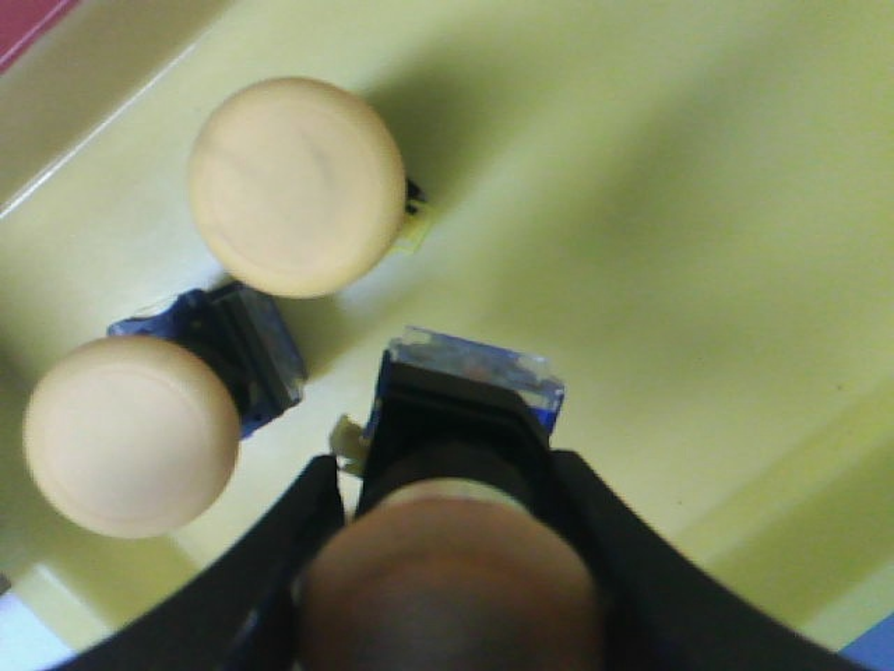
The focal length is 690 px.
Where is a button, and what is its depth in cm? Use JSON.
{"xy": [456, 582], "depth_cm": 7.1}
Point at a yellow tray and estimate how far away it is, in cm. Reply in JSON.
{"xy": [669, 238], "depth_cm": 20.0}
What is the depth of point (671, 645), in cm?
6.4
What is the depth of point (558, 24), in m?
0.191
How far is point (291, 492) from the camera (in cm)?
9.8
